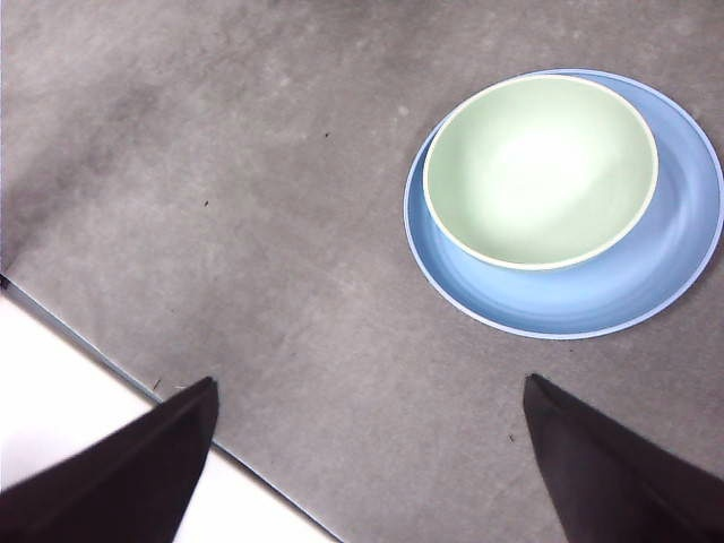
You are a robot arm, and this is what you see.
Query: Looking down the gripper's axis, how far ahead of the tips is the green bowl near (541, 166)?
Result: 278 mm more.
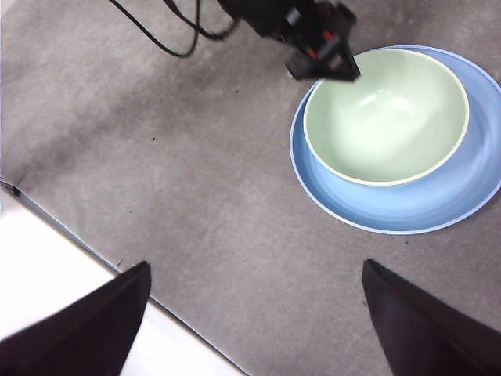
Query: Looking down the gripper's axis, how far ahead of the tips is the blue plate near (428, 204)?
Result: 194 mm more.
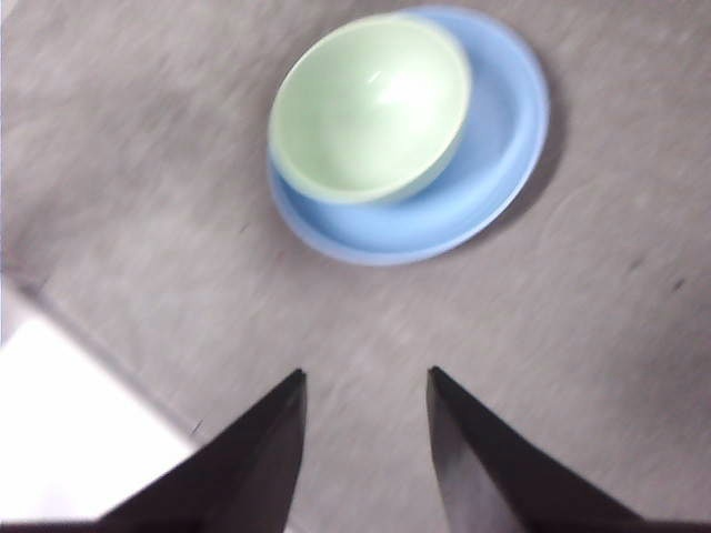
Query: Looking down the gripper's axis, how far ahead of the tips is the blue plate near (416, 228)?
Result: 231 mm more.
